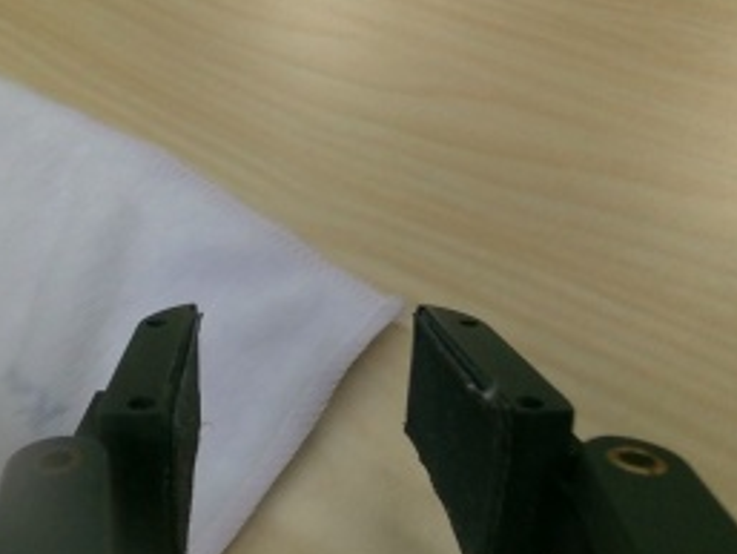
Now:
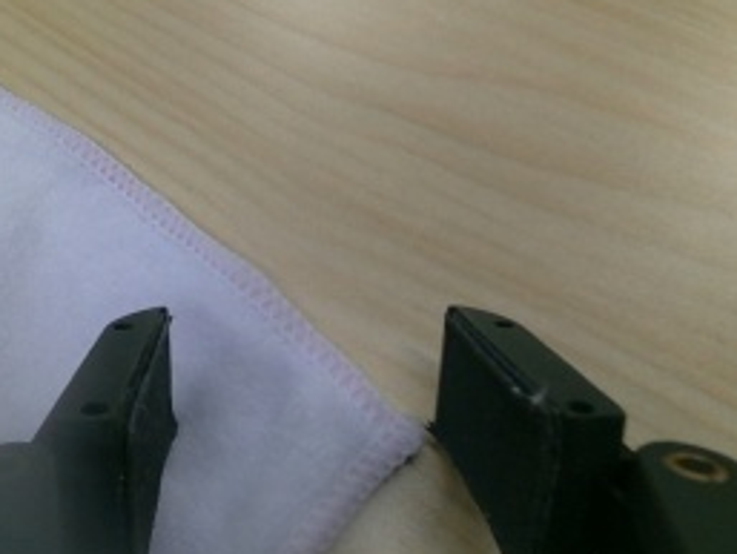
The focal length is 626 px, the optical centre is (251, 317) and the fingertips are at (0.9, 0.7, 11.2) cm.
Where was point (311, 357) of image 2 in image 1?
[329, 282]
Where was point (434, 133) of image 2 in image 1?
[433, 142]
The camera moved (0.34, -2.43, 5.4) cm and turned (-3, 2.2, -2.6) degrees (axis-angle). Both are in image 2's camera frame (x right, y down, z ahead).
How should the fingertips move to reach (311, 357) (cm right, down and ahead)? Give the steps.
Match in image 1: (329, 282)
Lens distortion: small
Corrected for the turn = (329, 282) rotated by (3, -2.2, 2.6) degrees = (307, 252)
Parallax in y = 252 − 357 = -105 px
Pixels from centre = 252 − 317 = -65 px
Depth = (focal length × move down − pixels from centre × move ahead) ÷ parallax = (626 × (-2.43) − (-65) × 5.4) ÷ (-105) = (-1521.18 − (-351)) ÷ (-105) = -1170.18 ÷ (-105) = 11.1 cm
Right of the camera = (x − centre x) × depth ÷ focal length = (311 − 251) × 11.1 ÷ 626 = 1.1 cm
Down from the camera = (y − centre y) × depth ÷ focal length = (357 − 317) × 11.1 ÷ 626 = 0.7 cm
From the fingertips = (right, down, depth) − fingertips = (1.1, 0.7, 11.1) − (0.9, 0.7, 11.2) = (0.2, 0.0, -0.1) cm
Between the fingers? yes
